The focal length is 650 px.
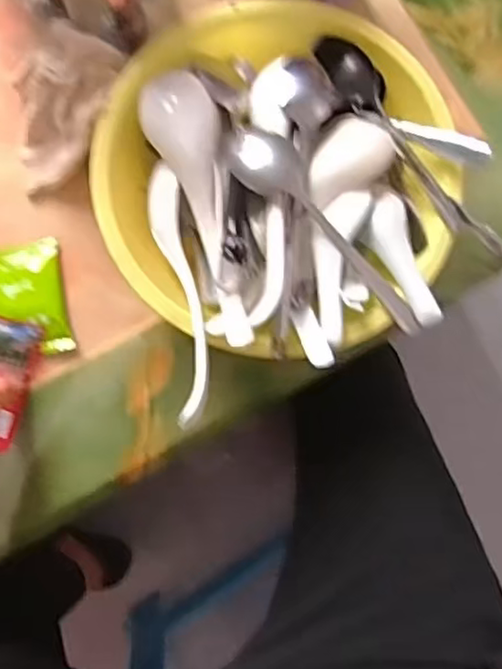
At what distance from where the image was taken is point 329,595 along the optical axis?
476 millimetres

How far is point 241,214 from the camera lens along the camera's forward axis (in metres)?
0.437

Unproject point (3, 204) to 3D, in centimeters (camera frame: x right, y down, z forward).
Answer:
(-19.7, -10.3, 51.2)

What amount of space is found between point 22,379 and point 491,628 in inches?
14.40

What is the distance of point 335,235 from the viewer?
0.440 metres

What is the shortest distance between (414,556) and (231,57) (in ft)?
1.250

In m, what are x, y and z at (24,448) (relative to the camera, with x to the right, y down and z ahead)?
(-0.171, 0.085, 0.497)

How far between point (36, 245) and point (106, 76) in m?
0.139

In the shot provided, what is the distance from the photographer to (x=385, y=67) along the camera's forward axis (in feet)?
1.531

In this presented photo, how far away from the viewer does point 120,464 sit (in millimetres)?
497

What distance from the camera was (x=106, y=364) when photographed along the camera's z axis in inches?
19.78

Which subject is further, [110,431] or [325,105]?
[110,431]

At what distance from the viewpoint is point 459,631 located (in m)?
0.425

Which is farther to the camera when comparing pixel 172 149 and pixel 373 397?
pixel 373 397

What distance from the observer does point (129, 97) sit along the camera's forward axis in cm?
45.4

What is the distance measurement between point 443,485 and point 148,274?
0.270 metres

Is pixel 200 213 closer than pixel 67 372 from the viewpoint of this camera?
Yes

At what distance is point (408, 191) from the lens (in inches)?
18.27

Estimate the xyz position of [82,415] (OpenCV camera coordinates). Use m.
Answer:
(-0.128, 0.061, 0.500)

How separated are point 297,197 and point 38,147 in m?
0.211

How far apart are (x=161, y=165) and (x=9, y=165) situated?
137 mm
